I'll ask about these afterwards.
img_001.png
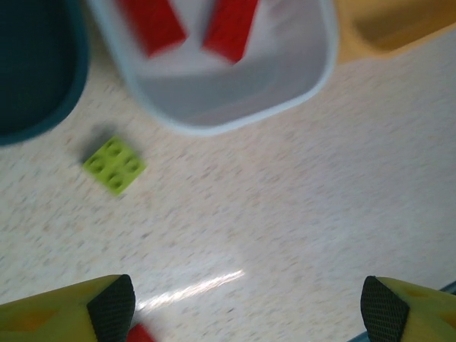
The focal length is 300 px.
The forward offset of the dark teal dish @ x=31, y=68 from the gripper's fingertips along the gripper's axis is 13.6 cm.
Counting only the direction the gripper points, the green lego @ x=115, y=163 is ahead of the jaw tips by 12.2 cm.
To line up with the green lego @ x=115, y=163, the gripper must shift left.
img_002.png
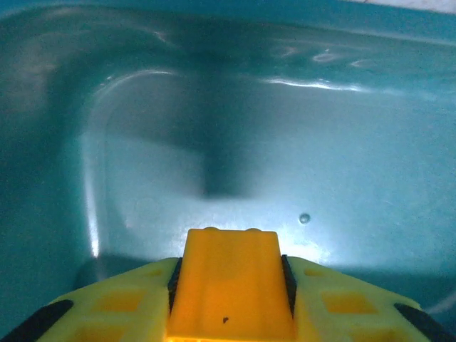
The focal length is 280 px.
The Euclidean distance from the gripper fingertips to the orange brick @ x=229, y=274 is 1.2 cm.
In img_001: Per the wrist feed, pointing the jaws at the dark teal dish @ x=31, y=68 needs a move up.
